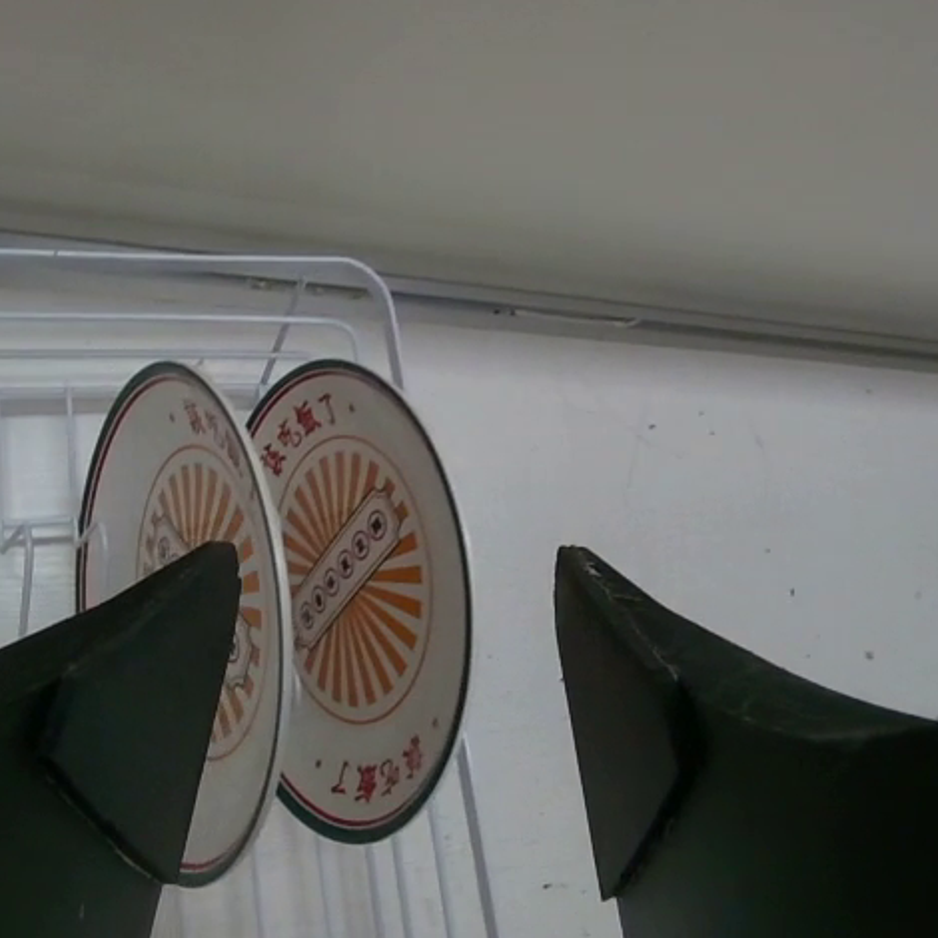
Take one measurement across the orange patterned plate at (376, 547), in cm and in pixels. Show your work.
Actual span: about 16.5 cm
Edge pixels: (348, 363), (386, 835)
Span in the image = sqrt((386 - 348)^2 + (835 - 363)^2) = 474 px
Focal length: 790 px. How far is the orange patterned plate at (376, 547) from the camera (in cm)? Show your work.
Depth = focal length * actual span / span in the image = 790 * 16.5 / 474 = 27.5 cm
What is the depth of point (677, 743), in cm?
7.5
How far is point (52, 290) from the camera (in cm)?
39.5
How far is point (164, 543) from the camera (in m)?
0.296
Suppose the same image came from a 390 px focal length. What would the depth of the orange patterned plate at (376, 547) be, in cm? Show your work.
Depth = focal length * actual span / span in the image = 390 * 16.5 / 474 = 13.6 cm
